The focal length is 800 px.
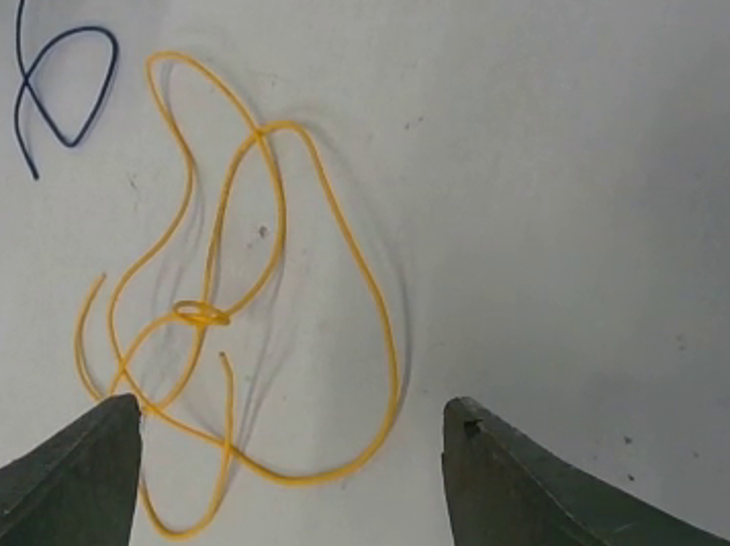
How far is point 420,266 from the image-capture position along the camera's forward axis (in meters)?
0.22

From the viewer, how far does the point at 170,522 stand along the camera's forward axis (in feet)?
0.87

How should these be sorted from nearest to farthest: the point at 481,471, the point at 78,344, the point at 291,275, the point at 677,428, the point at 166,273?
the point at 481,471
the point at 677,428
the point at 291,275
the point at 166,273
the point at 78,344

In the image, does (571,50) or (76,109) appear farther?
(76,109)

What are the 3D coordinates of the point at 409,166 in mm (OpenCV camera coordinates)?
(12, -29, 227)

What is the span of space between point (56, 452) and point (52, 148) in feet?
0.82

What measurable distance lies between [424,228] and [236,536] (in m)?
0.11

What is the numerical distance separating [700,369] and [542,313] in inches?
1.49

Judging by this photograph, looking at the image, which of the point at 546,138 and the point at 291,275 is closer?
the point at 546,138

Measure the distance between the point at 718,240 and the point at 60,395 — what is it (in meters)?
0.24

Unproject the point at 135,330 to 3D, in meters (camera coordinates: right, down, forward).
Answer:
(-0.084, 0.021, 0.286)

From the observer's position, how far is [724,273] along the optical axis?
0.18m

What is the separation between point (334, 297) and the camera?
0.24m

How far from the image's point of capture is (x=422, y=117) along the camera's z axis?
0.743ft

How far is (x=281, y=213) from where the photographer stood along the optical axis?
0.25 meters

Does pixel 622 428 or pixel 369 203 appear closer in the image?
pixel 622 428

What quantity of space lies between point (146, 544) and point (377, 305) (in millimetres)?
125

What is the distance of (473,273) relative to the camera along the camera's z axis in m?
0.21

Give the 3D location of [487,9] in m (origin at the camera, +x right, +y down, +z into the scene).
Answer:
(0.032, -0.069, 0.219)

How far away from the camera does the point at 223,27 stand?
0.909 ft

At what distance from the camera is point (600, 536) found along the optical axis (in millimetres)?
83

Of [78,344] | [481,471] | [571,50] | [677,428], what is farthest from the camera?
[78,344]
